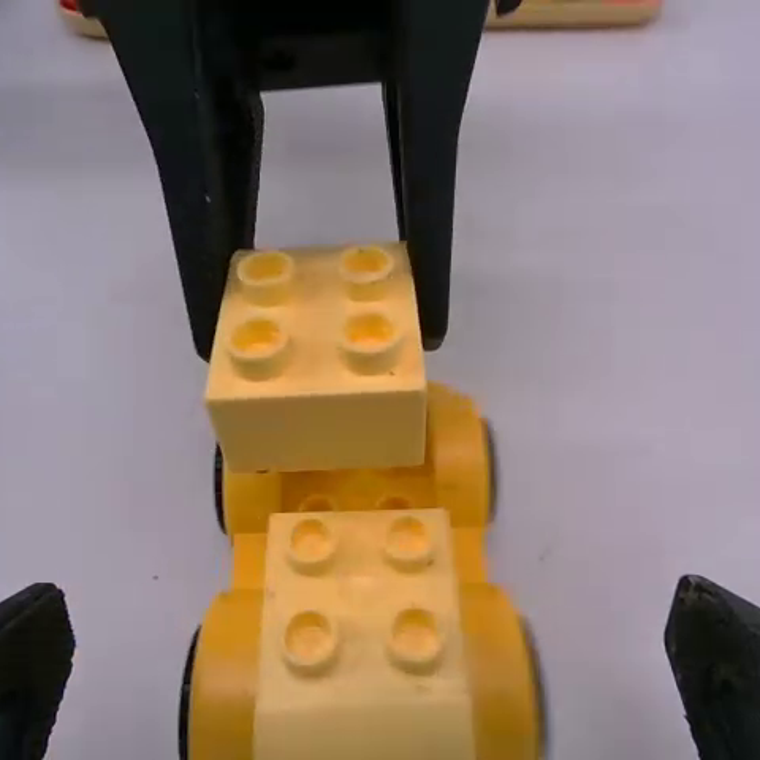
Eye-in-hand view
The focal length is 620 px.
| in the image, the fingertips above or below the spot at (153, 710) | above |
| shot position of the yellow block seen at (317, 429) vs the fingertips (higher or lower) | higher |
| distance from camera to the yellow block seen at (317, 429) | 9 cm |
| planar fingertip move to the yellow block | 1 cm to the left, 3 cm up |
